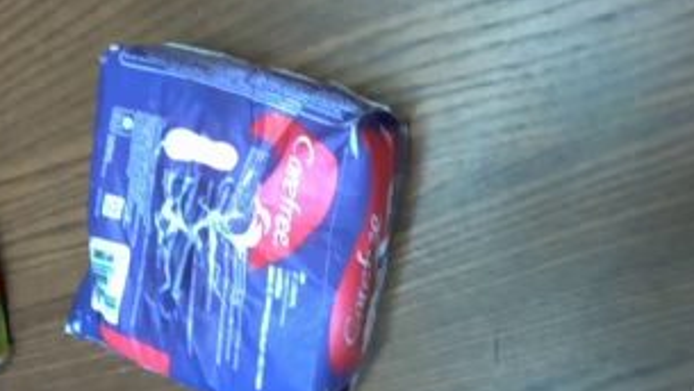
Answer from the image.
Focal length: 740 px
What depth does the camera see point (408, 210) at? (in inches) 12.5 inches.
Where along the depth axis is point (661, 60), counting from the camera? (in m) 0.277 metres.
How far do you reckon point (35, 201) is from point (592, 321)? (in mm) 274 millimetres.
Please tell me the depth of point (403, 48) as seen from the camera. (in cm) 30.7 centimetres.
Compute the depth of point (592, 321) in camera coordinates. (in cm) 29.9 centimetres.
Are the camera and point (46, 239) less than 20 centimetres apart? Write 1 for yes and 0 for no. 0
